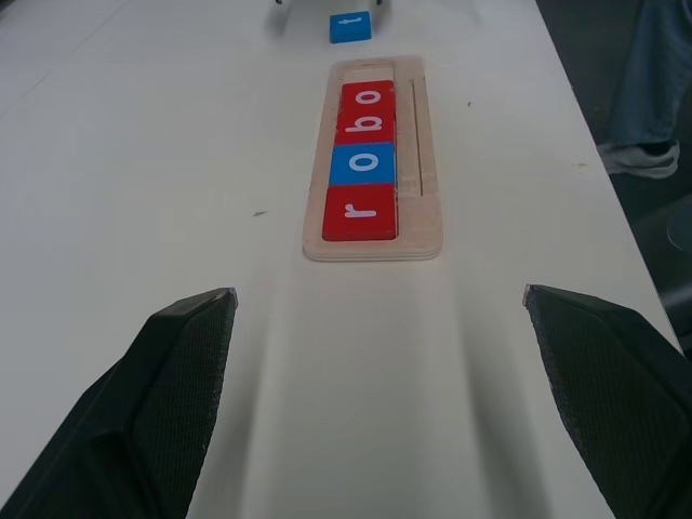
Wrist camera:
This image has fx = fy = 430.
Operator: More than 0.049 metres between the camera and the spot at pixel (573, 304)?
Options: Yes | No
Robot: Yes
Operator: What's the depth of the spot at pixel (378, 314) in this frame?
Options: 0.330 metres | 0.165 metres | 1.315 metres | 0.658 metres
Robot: 0.165 metres
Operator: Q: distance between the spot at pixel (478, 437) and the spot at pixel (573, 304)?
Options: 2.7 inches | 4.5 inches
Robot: 2.7 inches
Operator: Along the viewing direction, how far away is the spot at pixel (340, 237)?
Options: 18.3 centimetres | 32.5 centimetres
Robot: 18.3 centimetres
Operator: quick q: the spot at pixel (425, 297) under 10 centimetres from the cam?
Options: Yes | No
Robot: No
